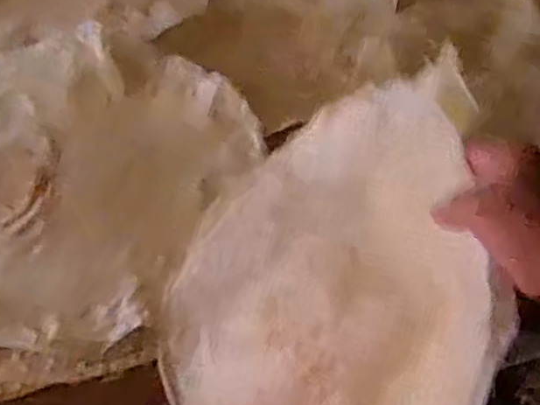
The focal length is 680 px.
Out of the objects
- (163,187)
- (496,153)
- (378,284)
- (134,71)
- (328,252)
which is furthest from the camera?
(134,71)

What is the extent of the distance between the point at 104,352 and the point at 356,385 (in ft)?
0.761

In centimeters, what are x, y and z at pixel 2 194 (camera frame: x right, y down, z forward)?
(-25.5, -0.6, 69.2)

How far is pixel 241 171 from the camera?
0.711 metres

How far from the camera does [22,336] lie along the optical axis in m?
0.615

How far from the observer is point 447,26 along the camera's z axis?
822mm

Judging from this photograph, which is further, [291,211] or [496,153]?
[291,211]

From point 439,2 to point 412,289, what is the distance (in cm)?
49.1

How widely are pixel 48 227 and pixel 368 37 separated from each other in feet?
1.387

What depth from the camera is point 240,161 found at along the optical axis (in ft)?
2.361

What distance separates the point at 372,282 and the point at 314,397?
99 millimetres

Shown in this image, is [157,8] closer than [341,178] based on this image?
No

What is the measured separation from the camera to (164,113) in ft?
2.486

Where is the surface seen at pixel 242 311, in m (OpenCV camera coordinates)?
(-0.022, 0.094, 0.586)

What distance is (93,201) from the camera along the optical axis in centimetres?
69.9

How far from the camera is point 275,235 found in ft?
2.051

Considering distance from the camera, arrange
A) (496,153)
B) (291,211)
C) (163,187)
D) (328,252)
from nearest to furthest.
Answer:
(496,153), (328,252), (291,211), (163,187)

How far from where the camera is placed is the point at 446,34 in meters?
0.814

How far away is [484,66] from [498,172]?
0.439 m

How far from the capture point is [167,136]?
0.739 metres

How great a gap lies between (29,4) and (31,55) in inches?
3.37

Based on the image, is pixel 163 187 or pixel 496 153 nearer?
pixel 496 153

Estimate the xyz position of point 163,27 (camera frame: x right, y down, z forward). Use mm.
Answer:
(-122, -203, 827)
